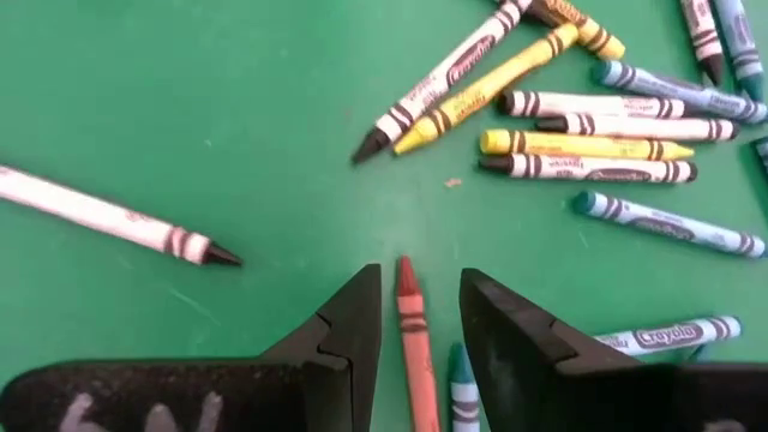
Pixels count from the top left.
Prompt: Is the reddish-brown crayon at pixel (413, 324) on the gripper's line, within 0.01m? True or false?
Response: false

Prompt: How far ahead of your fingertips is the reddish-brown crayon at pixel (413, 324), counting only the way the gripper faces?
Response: 0.3in

